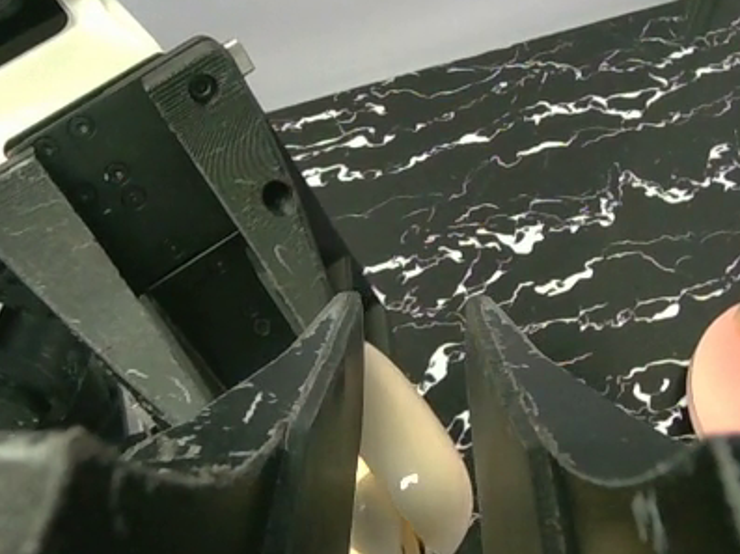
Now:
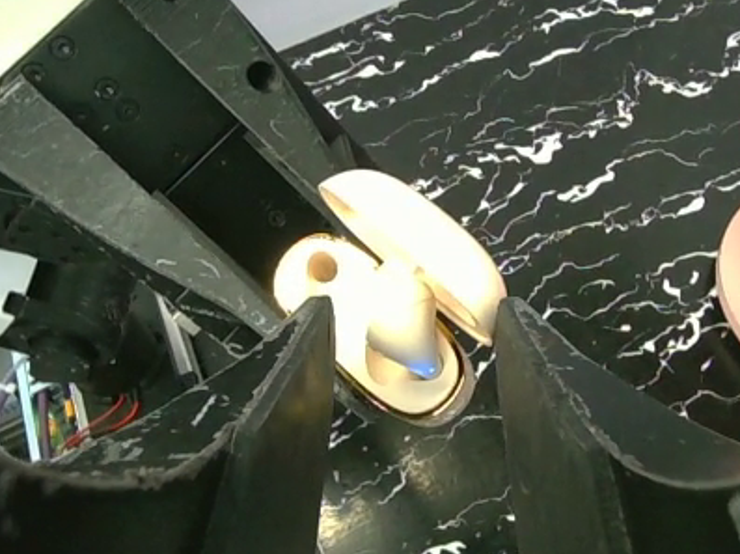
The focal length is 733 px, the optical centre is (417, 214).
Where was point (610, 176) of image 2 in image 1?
[588, 273]
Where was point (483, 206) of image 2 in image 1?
[460, 290]
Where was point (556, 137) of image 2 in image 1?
[538, 228]
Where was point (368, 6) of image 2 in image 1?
[363, 77]
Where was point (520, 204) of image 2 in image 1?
[498, 292]
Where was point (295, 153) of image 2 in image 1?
moved
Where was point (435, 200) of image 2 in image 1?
[412, 279]
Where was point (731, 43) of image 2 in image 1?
[714, 155]
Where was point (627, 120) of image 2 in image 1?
[608, 219]
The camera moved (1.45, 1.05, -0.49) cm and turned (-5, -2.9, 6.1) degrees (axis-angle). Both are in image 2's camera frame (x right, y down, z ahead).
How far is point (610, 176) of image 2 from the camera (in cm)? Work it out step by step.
In image 1: (588, 273)
Lens distortion: small
With the camera's turn undone = (588, 273) rotated by (5, 2.9, -6.1) degrees = (629, 189)
Parallax in x = 629 − 610 = 19 px
Pixels from centre = 629 − 417 = 212 px
Depth = (focal length × move right − pixels from centre × move ahead) / parallax = (733 × 1.45 − 212 × (-0.49)) / 19 = (1062.85 − (-103.88)) / 19 = 1166.73 / 19 = 61.4 cm
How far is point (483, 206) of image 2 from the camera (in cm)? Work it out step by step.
In image 1: (460, 290)
Lens distortion: small
With the camera's turn undone = (460, 290) rotated by (5, 2.9, -6.1) degrees = (501, 219)
Parallax in x = 501 − 483 = 18 px
Pixels from centre = 501 − 417 = 84 px
Depth = (focal length × move right − pixels from centre × move ahead) / parallax = (733 × 1.45 − 84 × (-0.49)) / 18 = (1062.85 − (-41.16)) / 18 = 1104.01 / 18 = 61.3 cm
